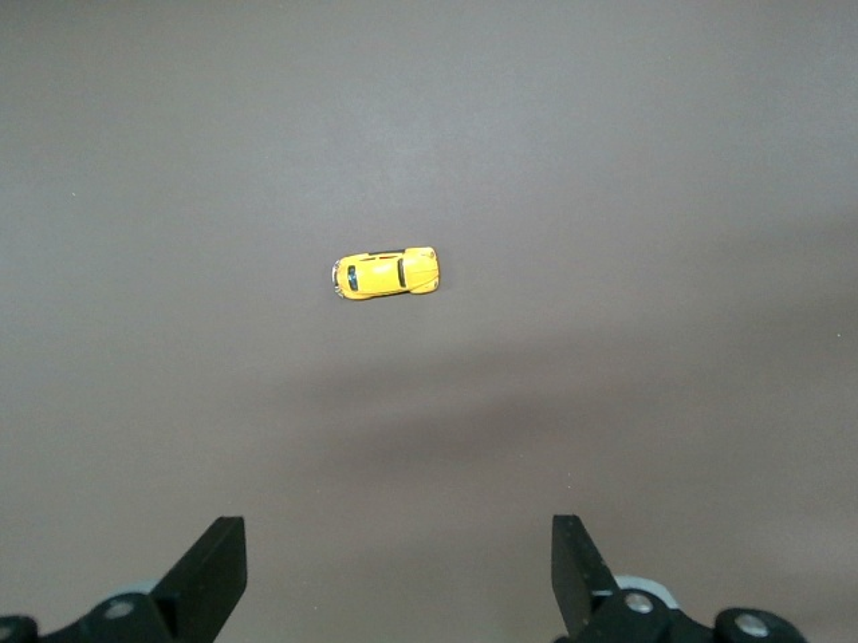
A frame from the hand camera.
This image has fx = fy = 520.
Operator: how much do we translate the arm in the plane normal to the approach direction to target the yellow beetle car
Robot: The planar move that aligns the end effector with the yellow beetle car is 0.056 m left and 0.083 m up.
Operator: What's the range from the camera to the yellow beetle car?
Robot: From the lens, the yellow beetle car is about 0.528 m away.
